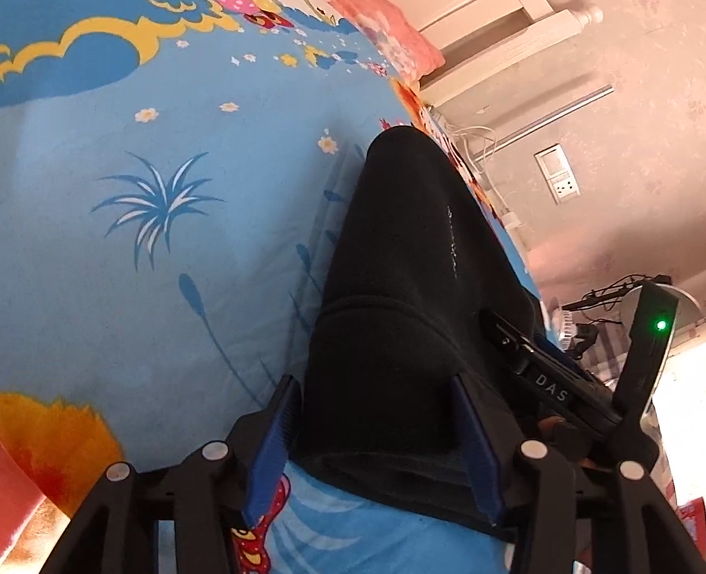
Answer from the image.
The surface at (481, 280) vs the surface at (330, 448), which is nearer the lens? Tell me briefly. The surface at (330, 448) is closest.
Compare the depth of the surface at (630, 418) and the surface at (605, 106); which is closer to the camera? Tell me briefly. The surface at (630, 418) is closer to the camera.
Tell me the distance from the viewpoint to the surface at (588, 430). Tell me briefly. 16.2 centimeters from the camera.
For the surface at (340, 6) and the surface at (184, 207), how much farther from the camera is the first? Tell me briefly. Looks like 31.4 centimeters.
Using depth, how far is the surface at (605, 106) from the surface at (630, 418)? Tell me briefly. They're about 97.6 centimeters apart.
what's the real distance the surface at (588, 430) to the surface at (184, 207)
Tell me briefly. Just about 23.8 centimeters.
